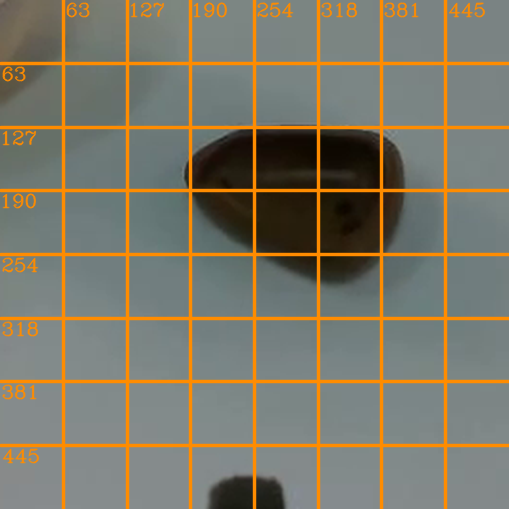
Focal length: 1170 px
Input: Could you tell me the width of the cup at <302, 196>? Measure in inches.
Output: Best guess: 3.5 inches.
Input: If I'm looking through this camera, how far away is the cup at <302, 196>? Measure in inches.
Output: About 19.9 inches from the camera.
